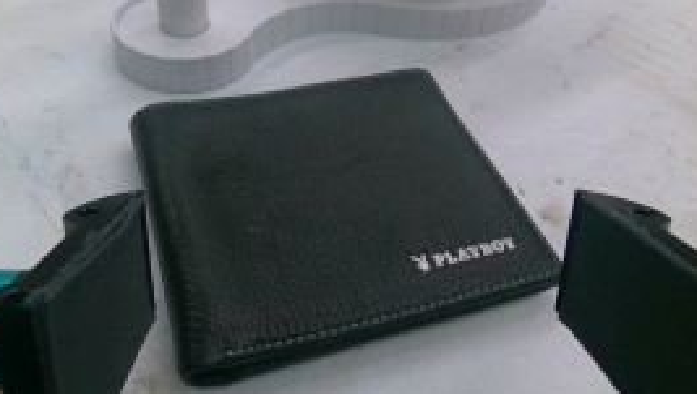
Q: does the spot at (578, 366) sit further than 9cm away from the lens
Answer in JSON.
A: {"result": true}
Q: Is the wallet @ (340, 220) more than 10cm from where the picture was taken? Answer in JSON.
A: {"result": true}
Q: How much distance lies between the spot at (479, 61) and the wallet @ (340, 220), point to point? In cm, please. Round it. Answer in JSON.
A: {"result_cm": 13}
Q: Now determine: the spot at (447, 238) or the spot at (536, 157), which is farther from the camera? Answer in JSON.
A: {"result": "spot at (536, 157)"}
